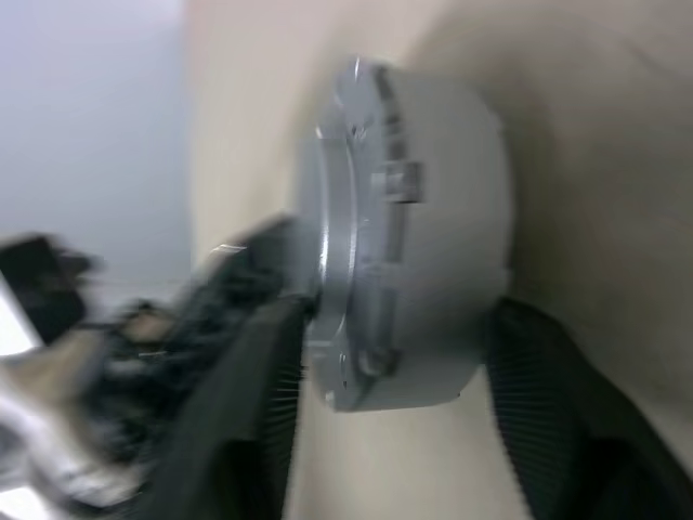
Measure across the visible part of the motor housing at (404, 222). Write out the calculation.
Physical size ≈ 7.5 cm
Endpoints: (404, 70), (404, 407)
Apparent size = 407 − 70 = 337 px
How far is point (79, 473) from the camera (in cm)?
14.1
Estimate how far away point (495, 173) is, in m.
0.087
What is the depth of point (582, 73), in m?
0.084
